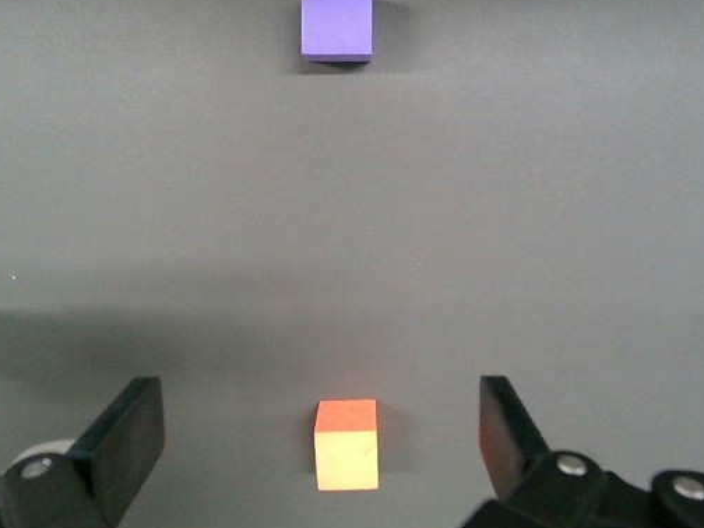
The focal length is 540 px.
How far off is the purple block located at (337,10) from the orange block located at (347,460)? (Unit: inches)

16.5in

Edge to edge, how wide is the orange block located at (347,460)? (Unit: inches)

2.3in

